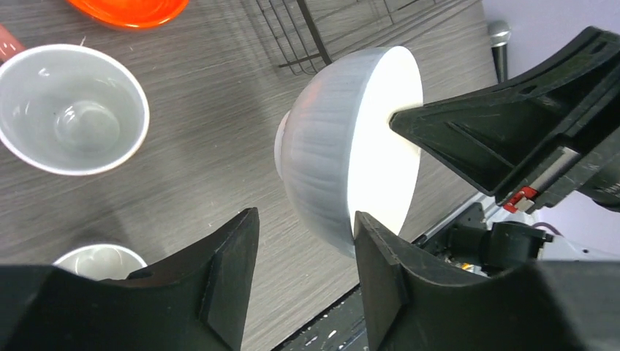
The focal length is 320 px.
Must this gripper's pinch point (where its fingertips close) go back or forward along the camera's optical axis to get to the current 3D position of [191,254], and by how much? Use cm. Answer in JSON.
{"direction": "back", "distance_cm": 6.0}

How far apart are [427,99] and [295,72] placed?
25.6 centimetres

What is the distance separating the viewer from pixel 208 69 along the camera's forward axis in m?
0.338

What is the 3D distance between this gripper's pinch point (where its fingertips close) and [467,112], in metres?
0.126

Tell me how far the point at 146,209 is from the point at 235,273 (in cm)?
25.1

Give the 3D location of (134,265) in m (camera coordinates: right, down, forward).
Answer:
(-0.128, 0.066, 0.230)

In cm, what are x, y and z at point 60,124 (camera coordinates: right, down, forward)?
(-21.3, -4.4, 26.6)

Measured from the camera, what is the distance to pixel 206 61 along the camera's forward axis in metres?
0.338

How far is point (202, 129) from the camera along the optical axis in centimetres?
33.6

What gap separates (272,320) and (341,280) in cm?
10.9

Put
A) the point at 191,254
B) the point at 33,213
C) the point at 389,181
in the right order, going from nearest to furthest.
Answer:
the point at 191,254 < the point at 389,181 < the point at 33,213

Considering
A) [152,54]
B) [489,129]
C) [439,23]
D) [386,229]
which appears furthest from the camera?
[439,23]

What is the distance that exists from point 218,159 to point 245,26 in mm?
155

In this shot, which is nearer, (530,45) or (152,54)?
(152,54)

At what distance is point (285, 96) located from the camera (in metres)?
0.388

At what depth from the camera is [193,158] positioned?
0.332 m

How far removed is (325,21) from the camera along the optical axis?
1.369ft

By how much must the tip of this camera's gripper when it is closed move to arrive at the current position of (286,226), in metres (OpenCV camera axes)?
(-0.026, 0.043, 0.242)

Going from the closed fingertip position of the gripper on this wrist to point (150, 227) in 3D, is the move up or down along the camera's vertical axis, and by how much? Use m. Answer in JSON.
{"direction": "down", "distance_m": 0.033}

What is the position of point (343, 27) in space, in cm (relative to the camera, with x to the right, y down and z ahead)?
(4.6, -20.4, 43.2)

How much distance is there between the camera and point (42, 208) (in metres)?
0.267

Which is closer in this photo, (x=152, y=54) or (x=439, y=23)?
(x=152, y=54)

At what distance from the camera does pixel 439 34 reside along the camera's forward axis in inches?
21.44

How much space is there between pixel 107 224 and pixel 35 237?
2.06 inches

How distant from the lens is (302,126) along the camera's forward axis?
0.153 meters

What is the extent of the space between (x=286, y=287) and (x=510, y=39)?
65.2cm

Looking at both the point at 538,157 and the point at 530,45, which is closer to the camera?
the point at 538,157
